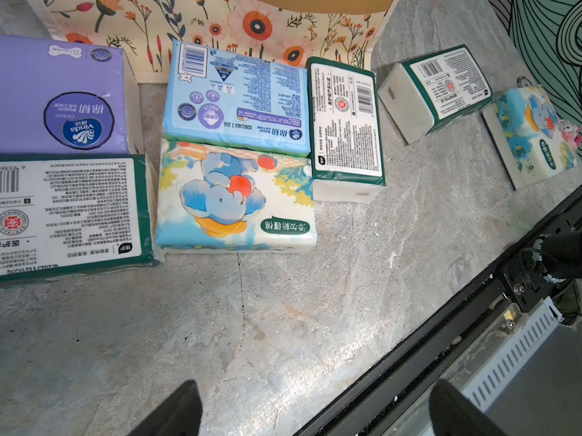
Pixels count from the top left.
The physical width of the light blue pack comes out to 13 centimeters.
